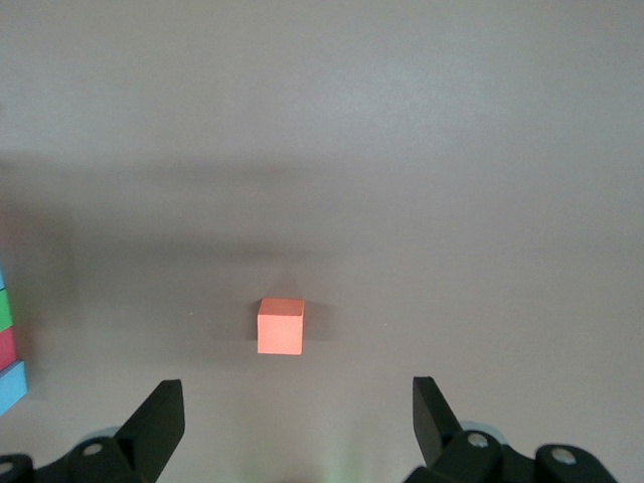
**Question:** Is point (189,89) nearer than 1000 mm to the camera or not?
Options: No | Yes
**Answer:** Yes

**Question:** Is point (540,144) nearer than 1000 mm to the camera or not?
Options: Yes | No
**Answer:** Yes

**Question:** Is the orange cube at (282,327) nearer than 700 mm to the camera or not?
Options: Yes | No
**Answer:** Yes

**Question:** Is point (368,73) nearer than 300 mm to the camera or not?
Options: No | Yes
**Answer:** No

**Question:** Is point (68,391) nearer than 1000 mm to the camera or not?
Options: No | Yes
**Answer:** Yes

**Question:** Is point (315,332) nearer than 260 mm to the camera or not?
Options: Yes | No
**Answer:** No

